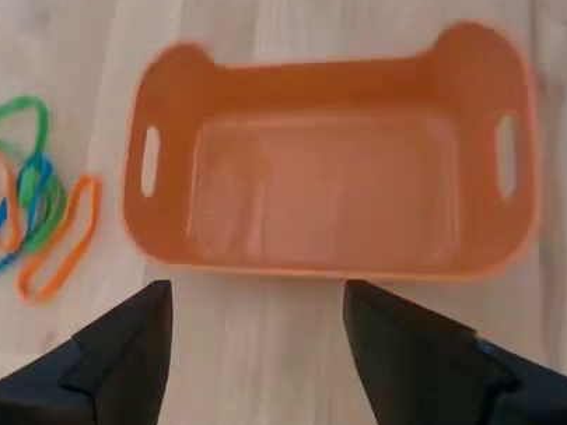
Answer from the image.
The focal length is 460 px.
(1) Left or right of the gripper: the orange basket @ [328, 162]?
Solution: Should be right.
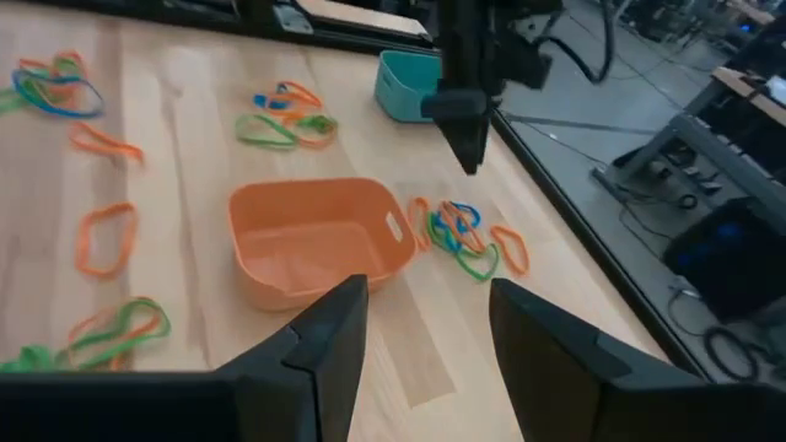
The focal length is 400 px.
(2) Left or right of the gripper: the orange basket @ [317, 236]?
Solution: Should be left.
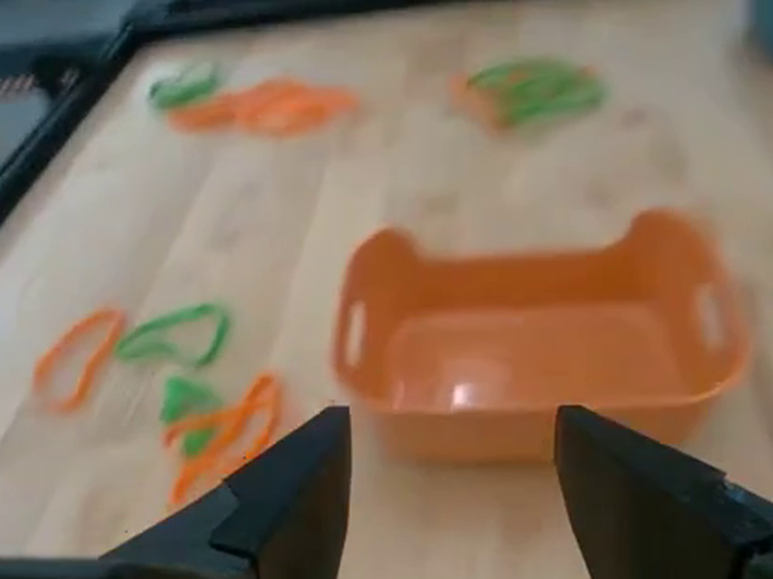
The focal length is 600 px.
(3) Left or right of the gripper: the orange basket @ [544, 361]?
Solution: Should be right.
